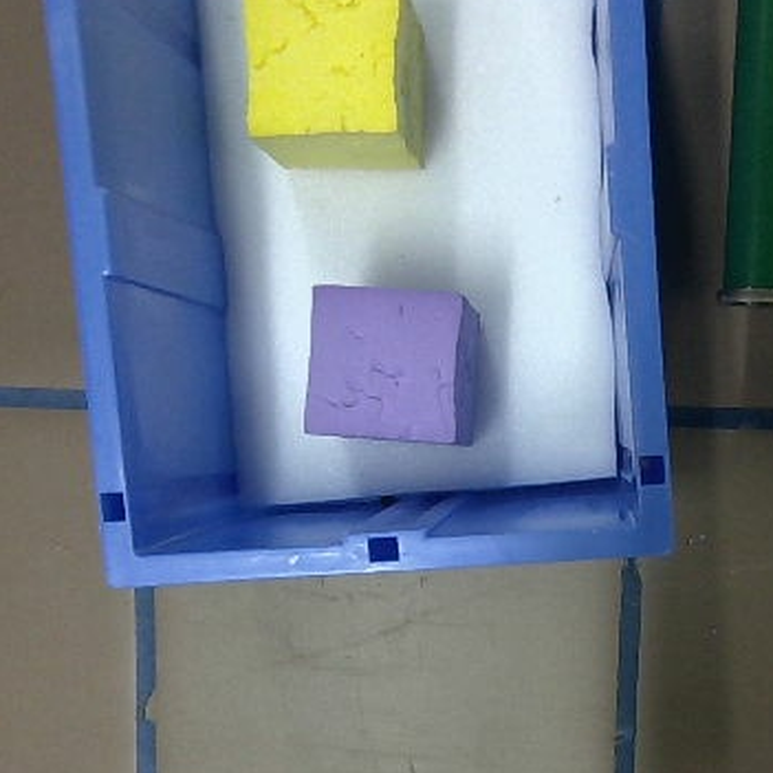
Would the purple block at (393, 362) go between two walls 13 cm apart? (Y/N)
Y.

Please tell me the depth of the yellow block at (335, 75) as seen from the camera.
38.2 cm.

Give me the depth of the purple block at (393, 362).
39.2 cm.

